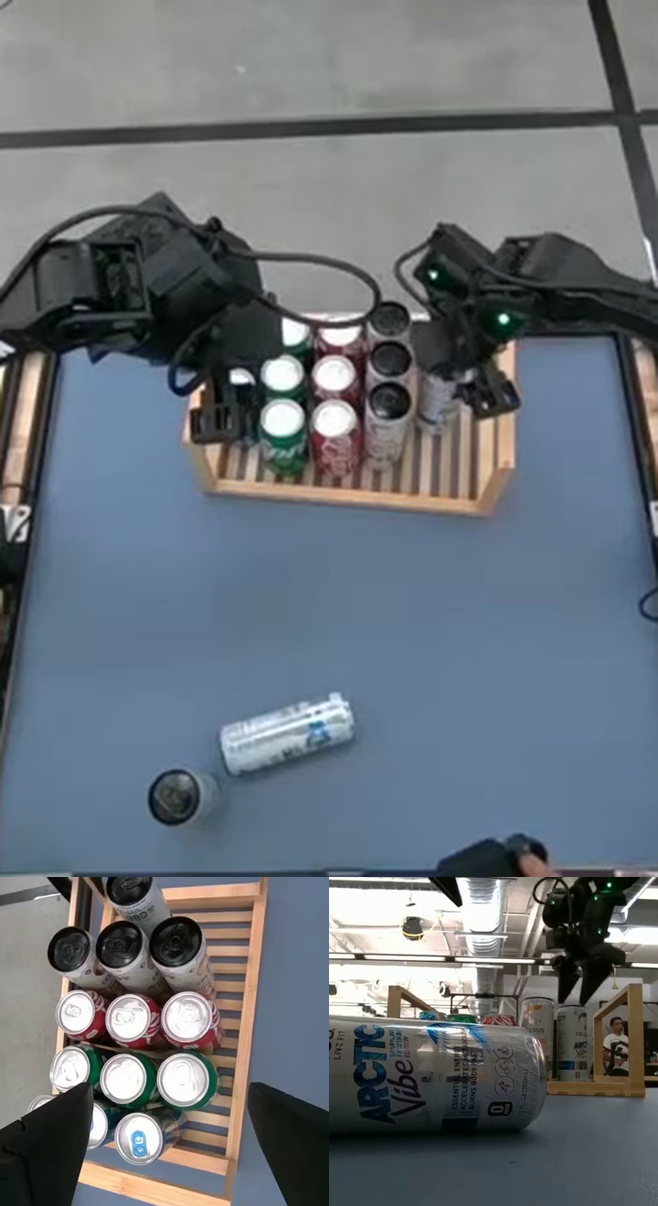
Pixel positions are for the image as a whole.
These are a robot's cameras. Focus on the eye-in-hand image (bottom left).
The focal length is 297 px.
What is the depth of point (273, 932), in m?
0.41
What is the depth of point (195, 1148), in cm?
39.5
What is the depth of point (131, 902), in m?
0.31
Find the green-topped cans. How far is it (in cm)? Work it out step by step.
Pixel: (127, 1078)
Edges: (100, 1080), (155, 1080)
Apparent size = 155 − 100 = 55 px
Real size ≈ 6.1 cm
Distance = focal length × real size / apparent size = 297 × 6.1 / 55 = 32.9 cm
